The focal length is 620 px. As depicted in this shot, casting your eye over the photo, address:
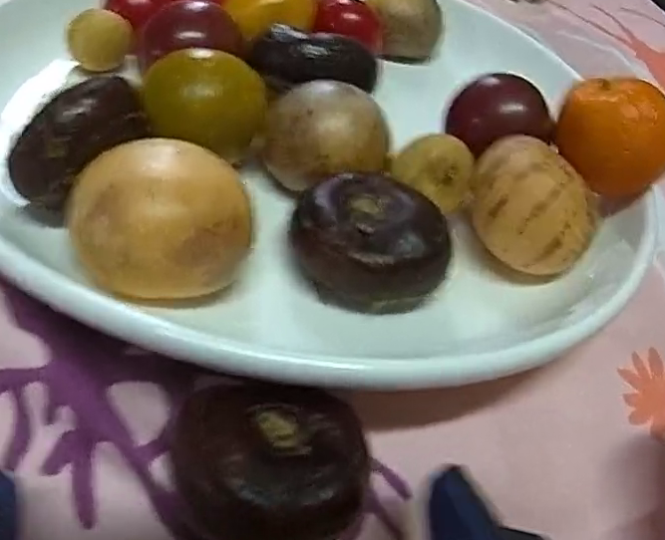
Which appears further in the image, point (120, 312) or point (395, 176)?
point (395, 176)

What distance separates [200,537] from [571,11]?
42.5 cm

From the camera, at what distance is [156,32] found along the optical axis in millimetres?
194

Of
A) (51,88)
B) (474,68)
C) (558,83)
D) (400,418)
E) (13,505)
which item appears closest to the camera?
(13,505)

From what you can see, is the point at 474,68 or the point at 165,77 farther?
the point at 474,68

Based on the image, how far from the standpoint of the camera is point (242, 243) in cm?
14.7

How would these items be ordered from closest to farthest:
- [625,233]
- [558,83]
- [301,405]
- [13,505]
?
1. [13,505]
2. [301,405]
3. [625,233]
4. [558,83]

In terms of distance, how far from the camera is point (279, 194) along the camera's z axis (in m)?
0.191

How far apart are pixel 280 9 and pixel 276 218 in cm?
10.3

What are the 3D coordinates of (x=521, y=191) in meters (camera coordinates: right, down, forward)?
(0.053, -0.022, 0.165)

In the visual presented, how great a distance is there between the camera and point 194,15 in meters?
0.197

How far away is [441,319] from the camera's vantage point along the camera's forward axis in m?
0.167

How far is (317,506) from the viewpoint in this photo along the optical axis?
10.9cm

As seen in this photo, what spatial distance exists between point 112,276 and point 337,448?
6.3cm

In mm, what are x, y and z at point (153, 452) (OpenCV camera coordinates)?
(-38, 40, 126)

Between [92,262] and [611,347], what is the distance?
0.519 ft

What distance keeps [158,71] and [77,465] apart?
0.370 feet

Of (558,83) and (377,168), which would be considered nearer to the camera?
(377,168)

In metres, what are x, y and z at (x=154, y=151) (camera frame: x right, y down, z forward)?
(-0.042, -0.029, 0.140)

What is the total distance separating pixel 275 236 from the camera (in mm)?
178

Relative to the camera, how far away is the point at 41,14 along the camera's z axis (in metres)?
0.216

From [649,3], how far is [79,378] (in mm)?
568

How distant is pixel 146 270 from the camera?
5.22 inches
